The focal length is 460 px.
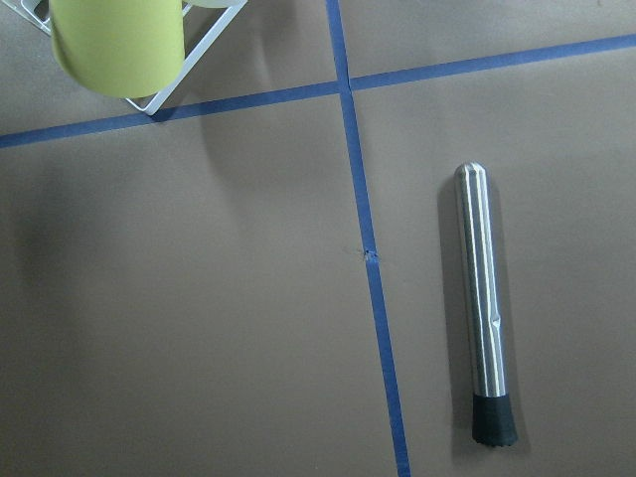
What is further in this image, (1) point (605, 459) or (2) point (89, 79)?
(1) point (605, 459)

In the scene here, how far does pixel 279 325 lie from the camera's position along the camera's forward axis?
36.3 cm

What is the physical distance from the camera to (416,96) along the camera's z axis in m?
0.36

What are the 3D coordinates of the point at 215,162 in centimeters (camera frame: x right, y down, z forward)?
(-8.1, -6.2, 36.3)

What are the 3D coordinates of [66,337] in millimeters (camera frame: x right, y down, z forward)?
(-200, 76, 366)

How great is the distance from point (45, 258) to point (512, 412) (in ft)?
1.27

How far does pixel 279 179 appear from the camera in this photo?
363mm

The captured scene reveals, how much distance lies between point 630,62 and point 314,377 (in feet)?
1.14

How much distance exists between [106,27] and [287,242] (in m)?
0.19

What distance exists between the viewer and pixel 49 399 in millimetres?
366

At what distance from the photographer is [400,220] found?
361 mm

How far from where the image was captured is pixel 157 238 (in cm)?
36.4

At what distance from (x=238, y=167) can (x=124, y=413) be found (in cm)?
21.4

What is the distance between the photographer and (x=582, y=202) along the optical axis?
1.174 feet

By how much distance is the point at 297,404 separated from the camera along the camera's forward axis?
36.3cm

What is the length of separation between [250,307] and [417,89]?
0.21m

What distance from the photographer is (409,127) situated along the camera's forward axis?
0.36 metres

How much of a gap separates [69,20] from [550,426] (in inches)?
16.48

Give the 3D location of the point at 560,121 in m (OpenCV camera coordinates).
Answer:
(0.188, -0.093, 0.358)

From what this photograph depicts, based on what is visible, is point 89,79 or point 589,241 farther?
point 589,241
